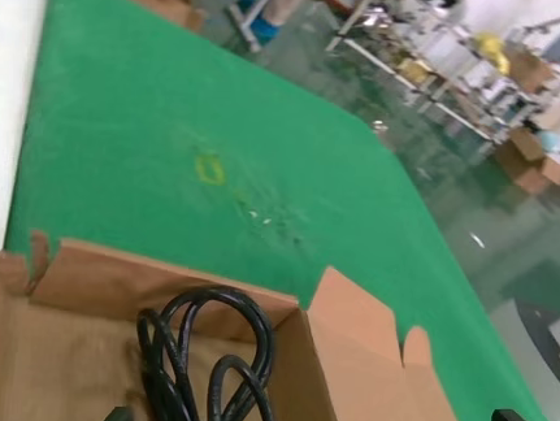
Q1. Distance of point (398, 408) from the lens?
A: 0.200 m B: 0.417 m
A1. B

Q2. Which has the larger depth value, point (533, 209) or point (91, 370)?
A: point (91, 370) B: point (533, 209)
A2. B

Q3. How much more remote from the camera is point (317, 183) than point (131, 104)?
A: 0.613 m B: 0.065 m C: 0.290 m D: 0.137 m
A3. D

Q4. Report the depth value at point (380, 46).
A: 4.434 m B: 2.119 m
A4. A

